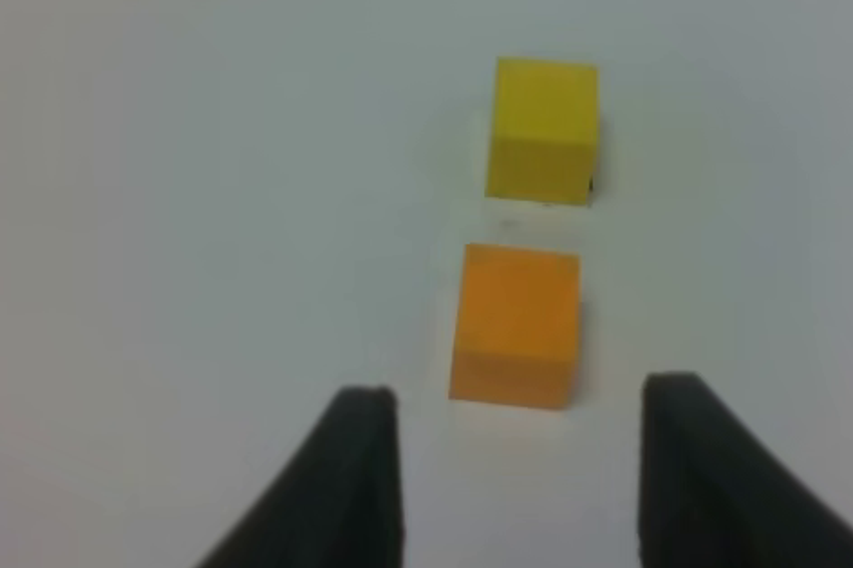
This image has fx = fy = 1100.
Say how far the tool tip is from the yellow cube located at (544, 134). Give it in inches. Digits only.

11.2

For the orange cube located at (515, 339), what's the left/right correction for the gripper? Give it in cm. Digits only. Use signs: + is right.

1.7

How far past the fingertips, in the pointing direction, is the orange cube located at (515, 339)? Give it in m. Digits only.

0.200

